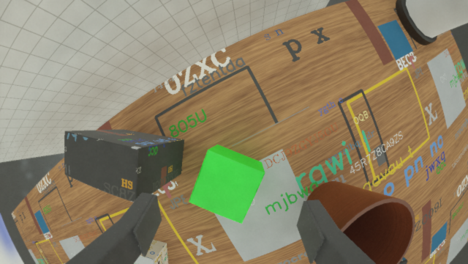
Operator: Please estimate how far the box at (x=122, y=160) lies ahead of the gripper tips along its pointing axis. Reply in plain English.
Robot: Something like 1.4 centimeters.
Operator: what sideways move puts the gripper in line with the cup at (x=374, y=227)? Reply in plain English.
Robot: From here, 14.6 centimeters right.
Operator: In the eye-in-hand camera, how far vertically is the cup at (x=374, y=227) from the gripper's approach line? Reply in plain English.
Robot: Go 5.5 centimeters down.
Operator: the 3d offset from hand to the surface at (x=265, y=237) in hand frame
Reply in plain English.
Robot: Looks like 4.0 centimeters right, 10.1 centimeters down and 6.9 centimeters forward.
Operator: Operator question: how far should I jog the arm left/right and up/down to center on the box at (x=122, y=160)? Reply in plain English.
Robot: 7.4 centimeters left and 2.7 centimeters up in the gripper frame.
